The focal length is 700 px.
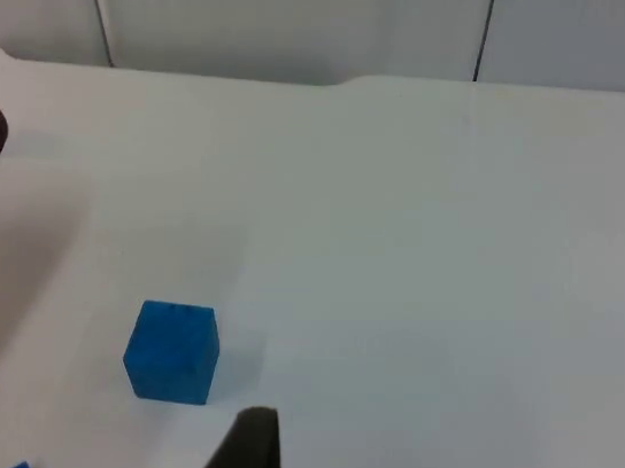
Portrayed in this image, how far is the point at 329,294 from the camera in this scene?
54.3cm

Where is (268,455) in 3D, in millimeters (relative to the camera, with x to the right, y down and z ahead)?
(-6, 30, 94)

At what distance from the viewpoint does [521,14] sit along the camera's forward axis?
0.688m

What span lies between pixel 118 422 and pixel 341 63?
45.3 cm

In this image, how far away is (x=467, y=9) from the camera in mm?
691

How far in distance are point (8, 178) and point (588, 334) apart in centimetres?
50.2

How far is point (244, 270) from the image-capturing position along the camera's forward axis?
559mm

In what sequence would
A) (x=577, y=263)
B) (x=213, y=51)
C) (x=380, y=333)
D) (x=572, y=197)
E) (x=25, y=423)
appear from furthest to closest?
(x=213, y=51) > (x=572, y=197) > (x=577, y=263) > (x=380, y=333) > (x=25, y=423)

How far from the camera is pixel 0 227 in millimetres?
587

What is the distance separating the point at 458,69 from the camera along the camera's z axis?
0.743 m

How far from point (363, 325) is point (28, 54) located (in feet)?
1.726

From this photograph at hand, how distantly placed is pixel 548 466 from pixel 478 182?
27.0 cm

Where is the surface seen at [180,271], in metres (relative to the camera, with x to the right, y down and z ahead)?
(-0.105, 0.030, 0.557)

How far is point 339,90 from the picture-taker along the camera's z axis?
0.728 m

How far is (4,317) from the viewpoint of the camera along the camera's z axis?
524 mm

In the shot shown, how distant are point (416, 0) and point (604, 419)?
0.424m

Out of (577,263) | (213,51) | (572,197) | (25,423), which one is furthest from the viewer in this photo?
(213,51)

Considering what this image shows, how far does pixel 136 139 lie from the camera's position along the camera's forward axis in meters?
0.668

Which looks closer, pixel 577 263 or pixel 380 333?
pixel 380 333

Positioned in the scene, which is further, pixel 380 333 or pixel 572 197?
pixel 572 197

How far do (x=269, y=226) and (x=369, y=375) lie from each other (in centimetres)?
16.5

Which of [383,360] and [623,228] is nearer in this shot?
[383,360]

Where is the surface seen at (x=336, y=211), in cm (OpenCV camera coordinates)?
(2.0, -1.9, 60.7)
